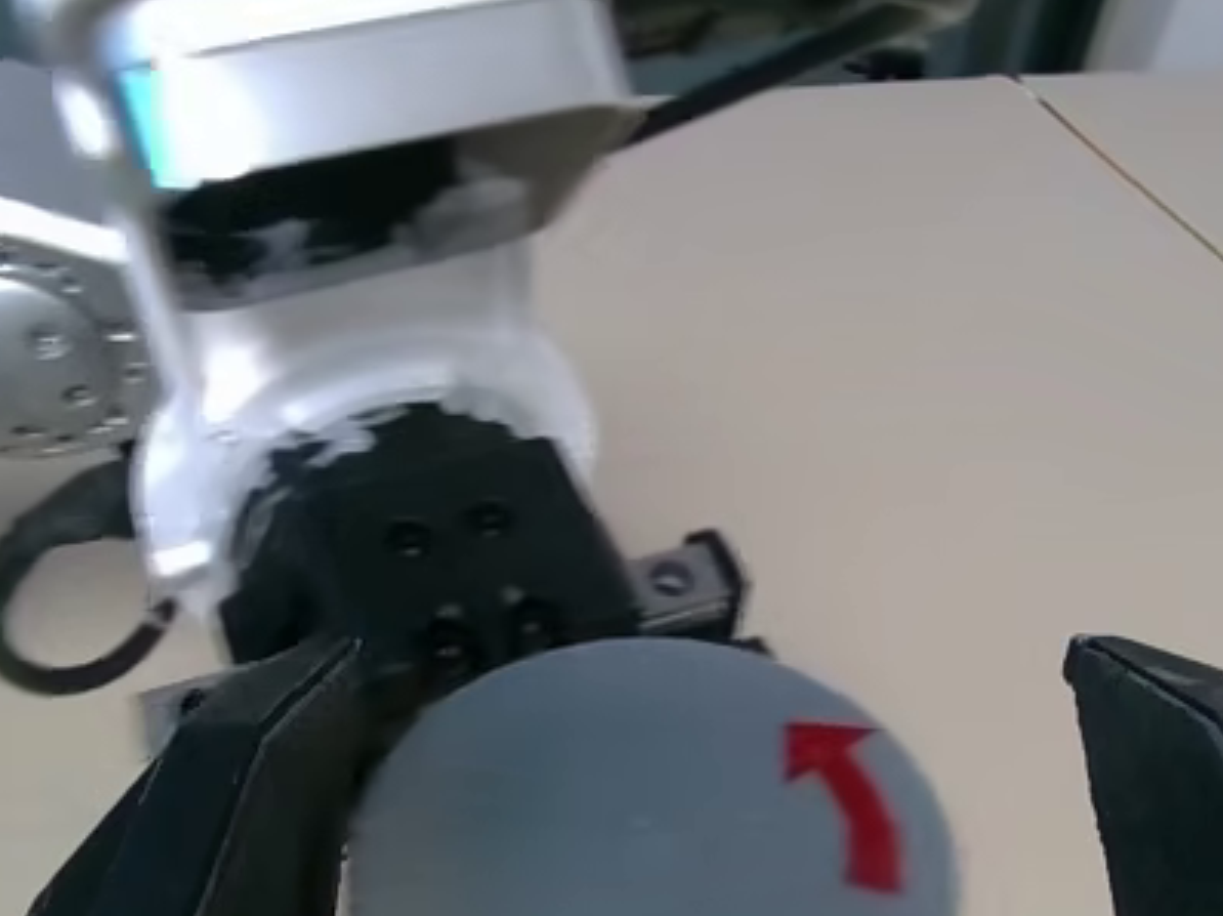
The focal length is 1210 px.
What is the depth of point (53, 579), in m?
0.410
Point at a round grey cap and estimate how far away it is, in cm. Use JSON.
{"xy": [652, 871], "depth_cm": 10.8}
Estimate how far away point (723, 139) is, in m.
0.694
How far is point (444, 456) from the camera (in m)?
0.178
